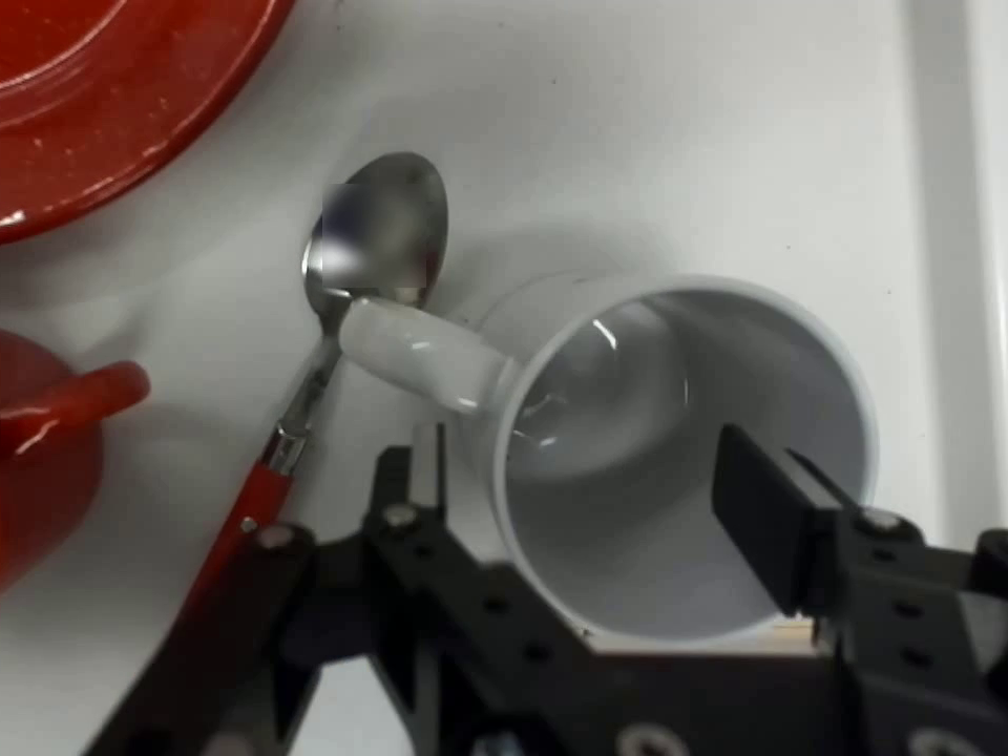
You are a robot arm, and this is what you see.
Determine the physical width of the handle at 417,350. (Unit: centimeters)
I'd say 1.8 centimeters.
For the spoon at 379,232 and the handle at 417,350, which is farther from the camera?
The farther one is the spoon.
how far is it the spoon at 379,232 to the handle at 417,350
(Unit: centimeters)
It's about 6.2 centimeters.
